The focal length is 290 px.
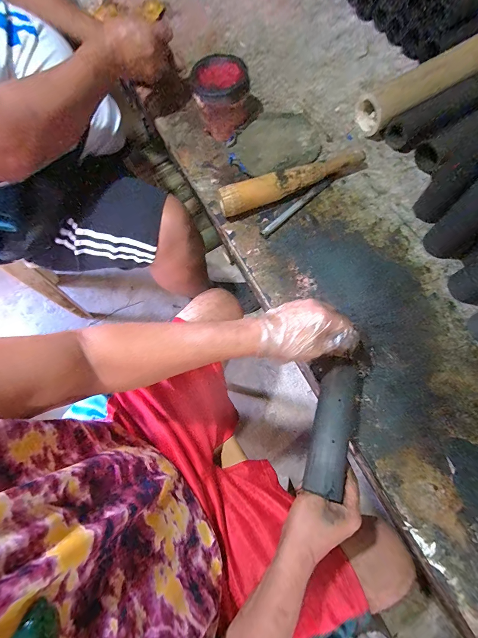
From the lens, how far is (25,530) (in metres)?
0.182

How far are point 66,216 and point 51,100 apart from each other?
19.7cm

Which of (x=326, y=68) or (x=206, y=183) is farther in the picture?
(x=326, y=68)

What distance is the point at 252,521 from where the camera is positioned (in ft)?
1.472

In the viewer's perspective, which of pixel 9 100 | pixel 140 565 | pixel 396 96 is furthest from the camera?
pixel 396 96

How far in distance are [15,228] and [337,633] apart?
0.808m

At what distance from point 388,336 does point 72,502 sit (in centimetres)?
44.9

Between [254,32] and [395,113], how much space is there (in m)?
0.443

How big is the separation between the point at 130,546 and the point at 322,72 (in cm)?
89.5

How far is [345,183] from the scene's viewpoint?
0.548 meters

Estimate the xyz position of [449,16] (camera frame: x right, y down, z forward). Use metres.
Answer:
(0.414, -0.593, 0.562)

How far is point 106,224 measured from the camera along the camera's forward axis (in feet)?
1.972

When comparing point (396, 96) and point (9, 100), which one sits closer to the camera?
point (9, 100)

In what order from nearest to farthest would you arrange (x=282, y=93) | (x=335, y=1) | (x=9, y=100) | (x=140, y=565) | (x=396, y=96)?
(x=140, y=565), (x=9, y=100), (x=396, y=96), (x=282, y=93), (x=335, y=1)

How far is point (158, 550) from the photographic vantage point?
29.6 centimetres

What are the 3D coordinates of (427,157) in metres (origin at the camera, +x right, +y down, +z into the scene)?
(0.358, -0.307, 0.543)

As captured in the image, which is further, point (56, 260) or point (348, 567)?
point (56, 260)

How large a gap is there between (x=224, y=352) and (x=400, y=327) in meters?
0.296

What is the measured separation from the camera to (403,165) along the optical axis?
55.5cm

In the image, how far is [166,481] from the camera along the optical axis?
36.9 centimetres

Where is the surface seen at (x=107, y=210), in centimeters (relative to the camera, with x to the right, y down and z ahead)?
(-27.0, -22.2, 58.8)

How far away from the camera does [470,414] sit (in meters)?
0.413

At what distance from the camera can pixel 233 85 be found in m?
0.534
